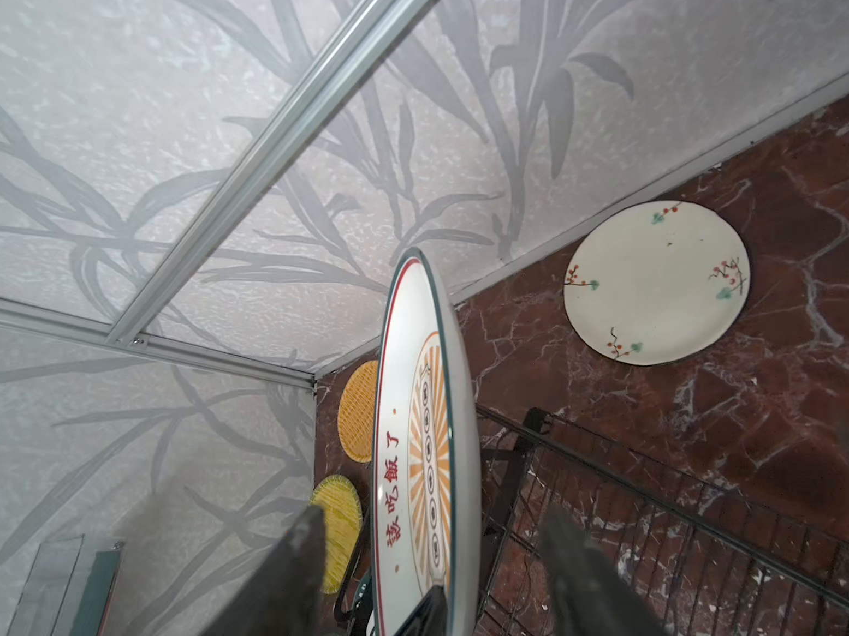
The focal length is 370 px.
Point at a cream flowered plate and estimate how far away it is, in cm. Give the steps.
Pixel: (655, 285)
Opposite edges: (625, 209), (688, 355)
Span in pixels = sqrt((688 - 625)**2 + (355 - 209)**2) = 159 px
Actual span ~ 19.1 cm
Depth = focal length * actual span / span in pixels = 370 * 19.1 / 159 = 44.4 cm
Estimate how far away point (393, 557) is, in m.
0.238
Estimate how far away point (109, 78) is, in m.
0.342
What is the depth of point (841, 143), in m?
0.382
